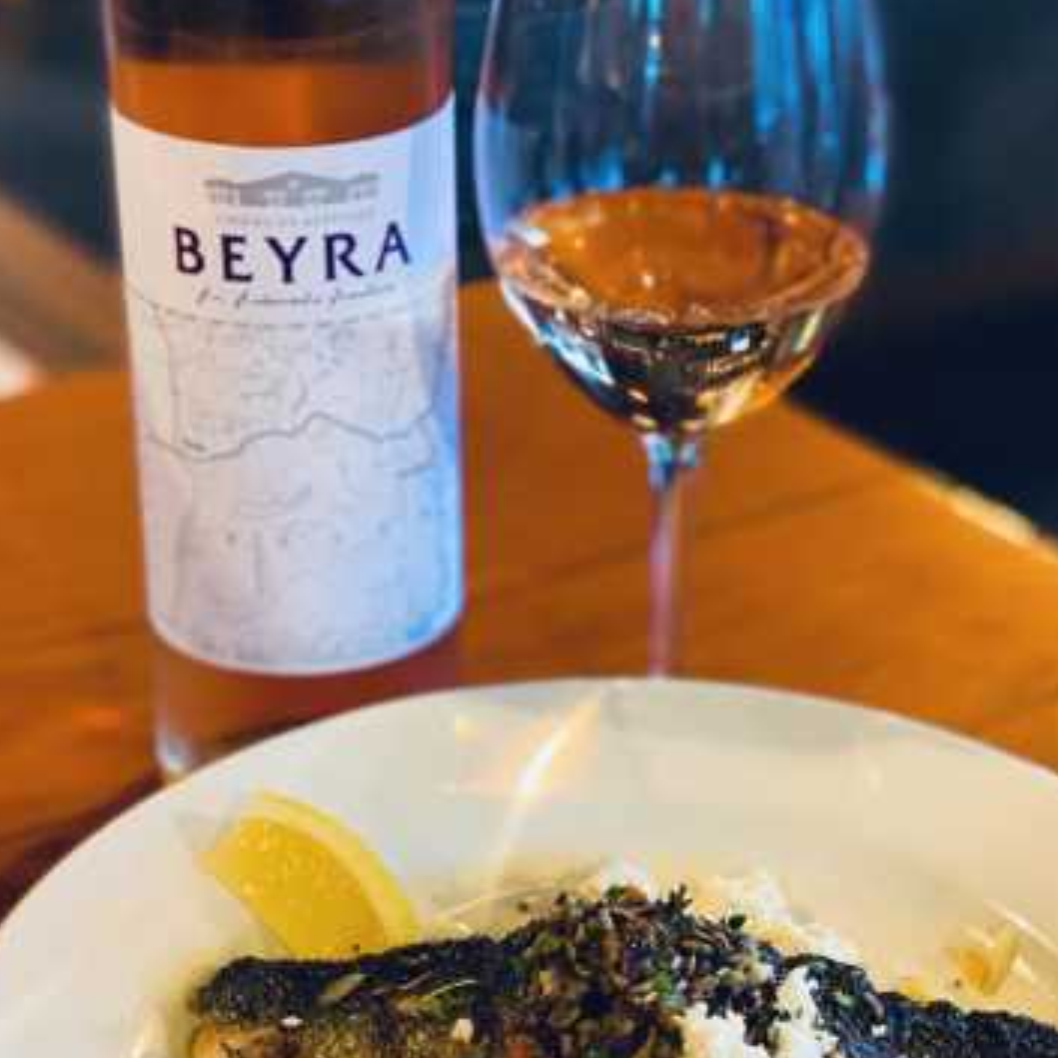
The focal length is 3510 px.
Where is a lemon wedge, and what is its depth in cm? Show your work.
Position in the image: (310, 879)
Edge pixels: (229, 828), (409, 942)
Apparent span = sqrt((409 - 229)**2 + (942 - 828)**2) = 213 px
Physical span ~ 4.4 cm
Depth = focal length * physical span / apparent span = 3510 * 4.4 / 213 = 72.5 cm
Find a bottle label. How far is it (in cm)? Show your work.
Position in the image: (295, 391)
Edge pixels: (283, 151), (313, 672)
Apparent span = sqrt((313 - 283)**2 + (672 - 151)**2) = 522 px
Physical span ~ 11.3 cm
Depth = focal length * physical span / apparent span = 3510 * 11.3 / 522 = 76.0 cm
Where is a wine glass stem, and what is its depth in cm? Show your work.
Position in the image: (666, 543)
Edge pixels: (660, 675), (672, 436)
Apparent span = sqrt((672 - 660)**2 + (675 - 436)**2) = 239 px
Physical span ~ 5.8 cm
Depth = focal length * physical span / apparent span = 3510 * 5.8 / 239 = 85.2 cm
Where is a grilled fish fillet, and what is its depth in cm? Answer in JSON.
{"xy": [630, 1035], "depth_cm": 66.9}
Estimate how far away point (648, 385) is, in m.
0.785
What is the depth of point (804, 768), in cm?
78.9
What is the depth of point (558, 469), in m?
0.979
